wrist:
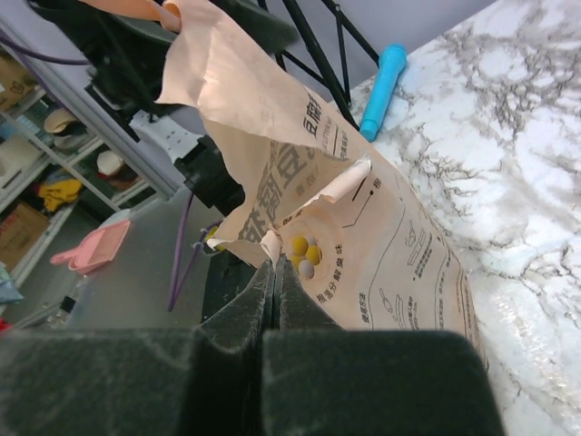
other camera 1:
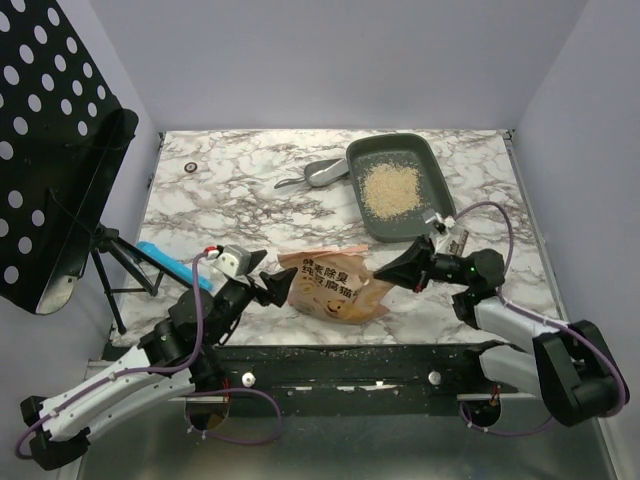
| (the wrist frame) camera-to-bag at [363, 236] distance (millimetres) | 164 |
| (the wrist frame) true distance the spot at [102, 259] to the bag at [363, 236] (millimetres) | 803 |
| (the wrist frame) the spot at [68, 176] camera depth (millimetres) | 2397 |
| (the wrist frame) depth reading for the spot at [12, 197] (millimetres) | 2129 |
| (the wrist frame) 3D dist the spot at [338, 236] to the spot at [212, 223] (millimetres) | 515 |
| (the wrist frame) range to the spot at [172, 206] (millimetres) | 820 |
